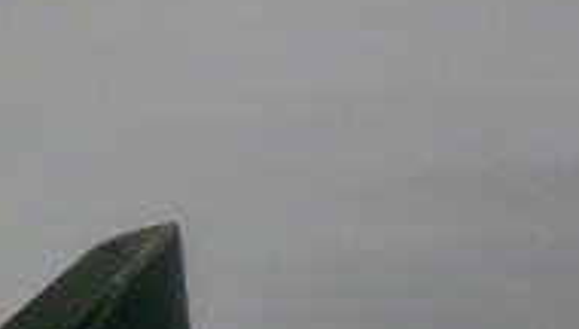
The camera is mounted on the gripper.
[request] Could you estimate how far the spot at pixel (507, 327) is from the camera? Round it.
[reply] 12 cm
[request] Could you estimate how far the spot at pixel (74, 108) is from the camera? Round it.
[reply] 24 cm
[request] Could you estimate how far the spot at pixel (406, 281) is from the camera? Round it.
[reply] 14 cm
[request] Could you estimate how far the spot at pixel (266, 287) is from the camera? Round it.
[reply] 15 cm
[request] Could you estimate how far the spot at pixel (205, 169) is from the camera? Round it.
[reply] 19 cm
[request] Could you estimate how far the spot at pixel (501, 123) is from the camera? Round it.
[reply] 16 cm
